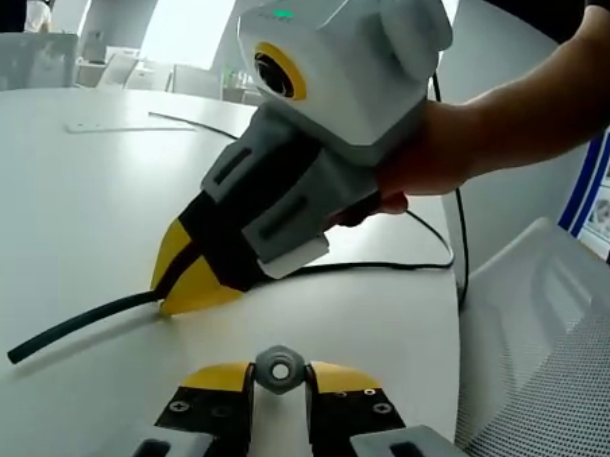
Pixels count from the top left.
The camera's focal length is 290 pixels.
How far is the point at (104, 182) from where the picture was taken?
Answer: Measured from the camera, the point at (104, 182) is 24.0 cm away.
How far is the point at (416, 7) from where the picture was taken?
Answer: Measured from the camera, the point at (416, 7) is 7.1 cm away.
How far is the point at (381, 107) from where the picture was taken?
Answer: Measured from the camera, the point at (381, 107) is 9.4 cm away.
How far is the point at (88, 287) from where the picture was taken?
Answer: Measured from the camera, the point at (88, 287) is 13.3 cm away.
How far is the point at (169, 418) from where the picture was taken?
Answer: Measured from the camera, the point at (169, 418) is 5.9 cm away.
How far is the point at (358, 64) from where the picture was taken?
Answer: Measured from the camera, the point at (358, 64) is 8.2 cm away.
